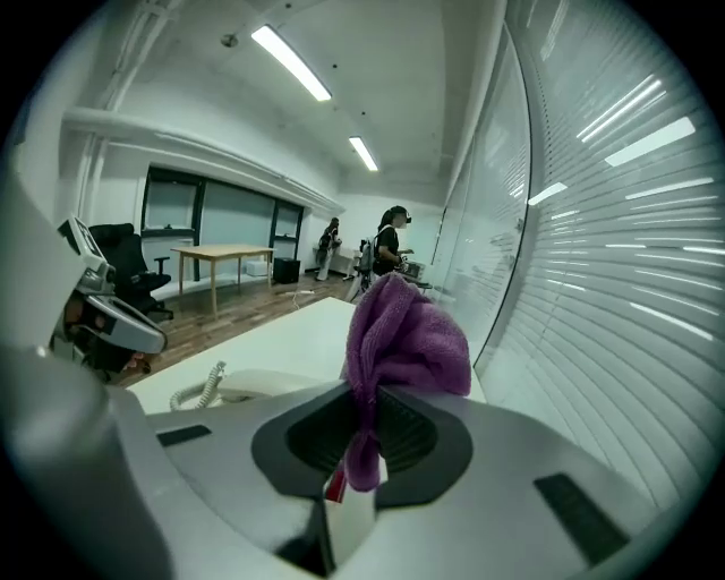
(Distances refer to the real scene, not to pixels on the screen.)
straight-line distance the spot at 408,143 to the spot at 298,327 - 13.6 feet
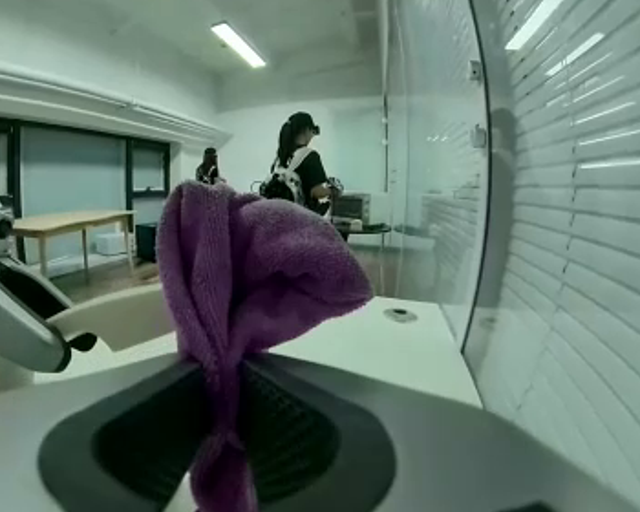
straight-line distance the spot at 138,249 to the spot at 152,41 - 10.0 feet
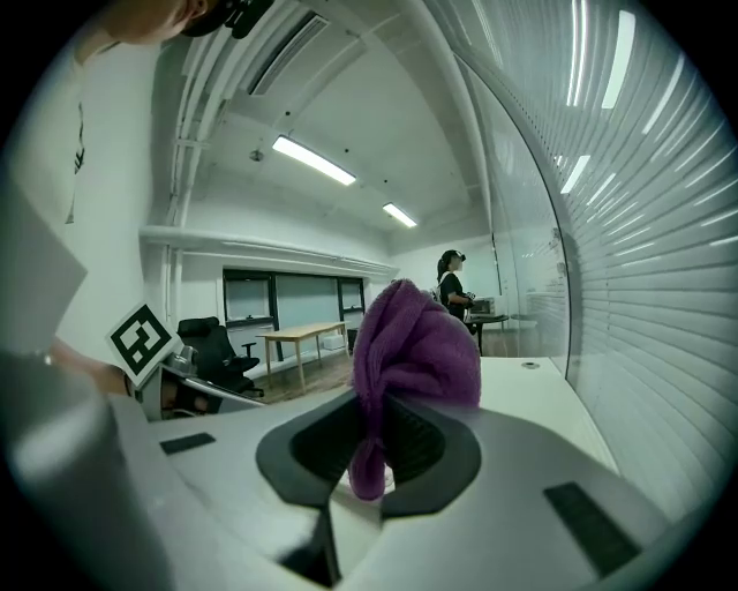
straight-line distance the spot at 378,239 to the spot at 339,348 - 10.8 feet
